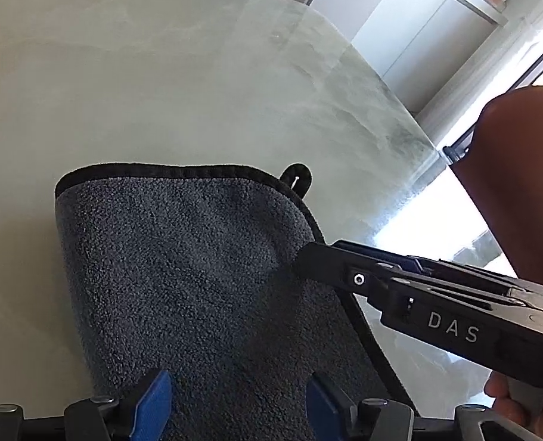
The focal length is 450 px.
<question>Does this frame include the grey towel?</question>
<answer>yes</answer>
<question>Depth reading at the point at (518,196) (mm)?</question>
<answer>737</answer>
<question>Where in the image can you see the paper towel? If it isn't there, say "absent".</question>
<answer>absent</answer>
